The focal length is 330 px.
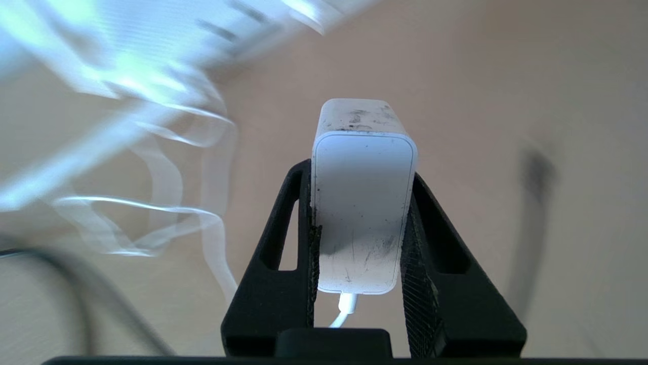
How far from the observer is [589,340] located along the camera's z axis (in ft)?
0.818

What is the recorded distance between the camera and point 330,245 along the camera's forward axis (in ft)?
0.351

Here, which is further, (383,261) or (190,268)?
(190,268)

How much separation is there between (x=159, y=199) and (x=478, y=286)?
273 millimetres

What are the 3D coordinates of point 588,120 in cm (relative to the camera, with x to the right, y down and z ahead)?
(24.9, -6.2, 30.4)

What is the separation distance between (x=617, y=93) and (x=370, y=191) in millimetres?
356

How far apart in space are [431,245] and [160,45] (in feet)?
0.986

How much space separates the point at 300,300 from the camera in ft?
0.242

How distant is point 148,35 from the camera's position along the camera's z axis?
294 millimetres

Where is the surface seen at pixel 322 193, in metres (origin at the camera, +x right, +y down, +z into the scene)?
(0.000, 0.002, 0.099)

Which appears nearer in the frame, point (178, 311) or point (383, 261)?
point (383, 261)

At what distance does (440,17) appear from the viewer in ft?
1.092

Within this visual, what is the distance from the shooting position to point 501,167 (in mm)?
292

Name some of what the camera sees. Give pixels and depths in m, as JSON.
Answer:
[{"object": "white adapter", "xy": [361, 202], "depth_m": 0.099}]

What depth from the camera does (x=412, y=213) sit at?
0.099 metres

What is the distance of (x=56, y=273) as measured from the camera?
10.55 inches

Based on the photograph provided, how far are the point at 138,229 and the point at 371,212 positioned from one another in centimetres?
24.7
